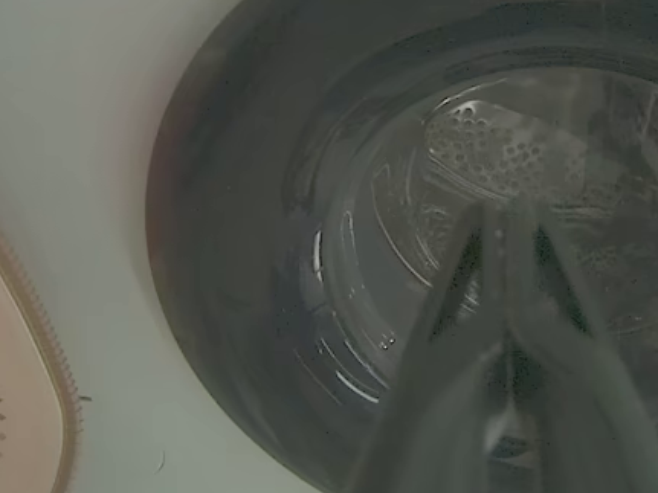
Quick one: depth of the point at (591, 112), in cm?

Around 41.4 cm.

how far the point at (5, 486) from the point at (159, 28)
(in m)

Around 0.343 m.

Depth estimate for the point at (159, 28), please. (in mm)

Around 442 mm.

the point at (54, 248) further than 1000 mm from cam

No.

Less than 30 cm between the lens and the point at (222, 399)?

No.

